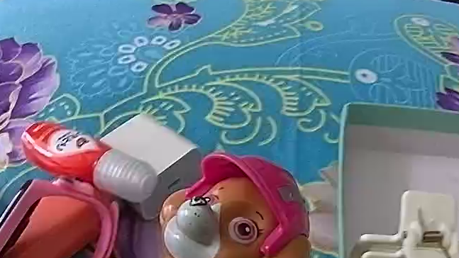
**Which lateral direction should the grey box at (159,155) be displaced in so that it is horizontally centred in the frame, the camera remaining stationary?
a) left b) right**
b

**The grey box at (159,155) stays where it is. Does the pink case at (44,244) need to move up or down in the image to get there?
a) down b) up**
b

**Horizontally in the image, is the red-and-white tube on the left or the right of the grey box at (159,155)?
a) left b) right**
a

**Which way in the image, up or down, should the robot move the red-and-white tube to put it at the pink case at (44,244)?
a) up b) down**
b

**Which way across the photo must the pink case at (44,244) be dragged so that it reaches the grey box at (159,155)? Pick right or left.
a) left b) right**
b

